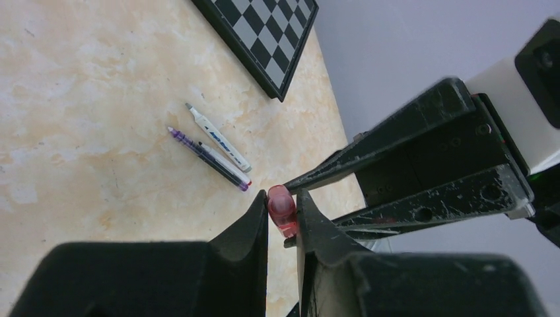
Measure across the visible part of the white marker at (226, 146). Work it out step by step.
Actual span ≈ 10.9 cm
Opposite edges: (185, 103), (249, 171)
Span in the image = √((249 − 185)² + (171 − 103)²) = 93 px
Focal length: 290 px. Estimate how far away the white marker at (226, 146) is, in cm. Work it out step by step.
Depth = focal length × actual span / span in the image = 290 × 10.9 / 93 = 34.0 cm
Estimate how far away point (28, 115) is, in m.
0.20
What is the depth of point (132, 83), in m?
0.27
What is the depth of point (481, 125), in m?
0.15
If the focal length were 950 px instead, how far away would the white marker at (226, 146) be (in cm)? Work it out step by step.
Depth = focal length × actual span / span in the image = 950 × 10.9 / 93 = 111.3 cm
